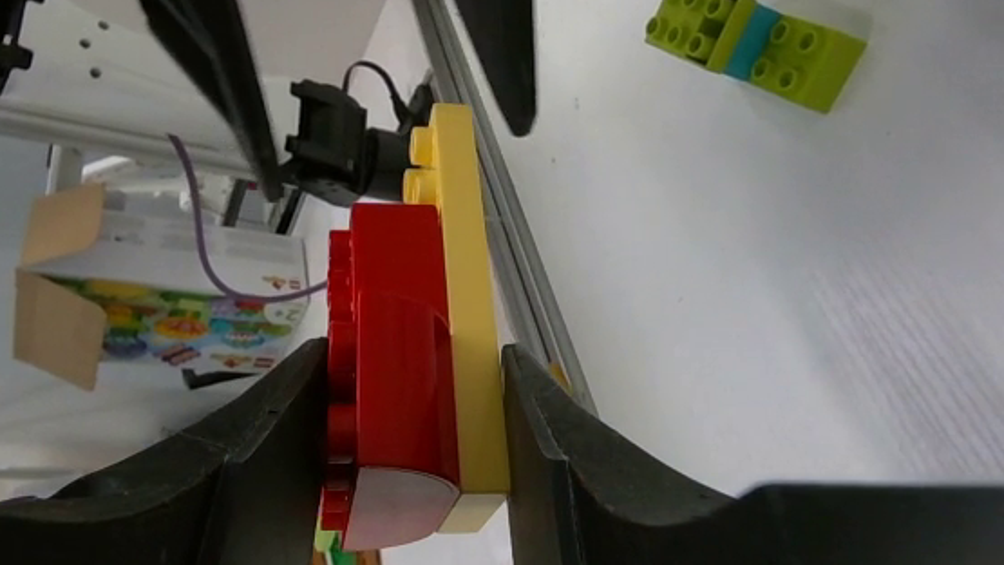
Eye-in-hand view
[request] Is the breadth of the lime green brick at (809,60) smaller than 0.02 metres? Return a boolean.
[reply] False
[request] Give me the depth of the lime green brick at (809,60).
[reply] About 28.7 centimetres
